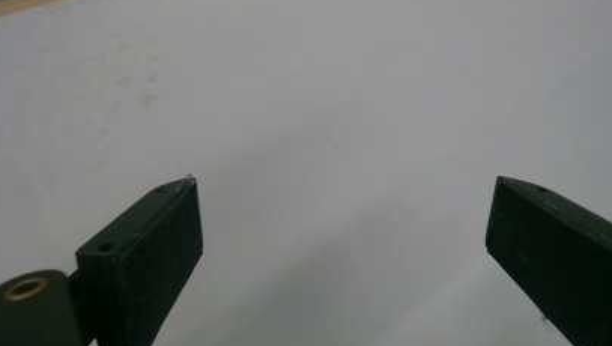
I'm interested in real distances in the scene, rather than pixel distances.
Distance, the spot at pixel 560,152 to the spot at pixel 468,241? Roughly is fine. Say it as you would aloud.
eight centimetres
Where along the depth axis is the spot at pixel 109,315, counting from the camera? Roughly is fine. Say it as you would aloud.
six centimetres
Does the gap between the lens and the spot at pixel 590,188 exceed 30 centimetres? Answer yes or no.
no
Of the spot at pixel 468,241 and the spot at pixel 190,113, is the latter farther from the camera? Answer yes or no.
yes
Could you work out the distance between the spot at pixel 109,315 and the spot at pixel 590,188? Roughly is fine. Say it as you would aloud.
twenty-one centimetres
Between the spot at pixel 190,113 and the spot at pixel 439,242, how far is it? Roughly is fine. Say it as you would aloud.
sixteen centimetres
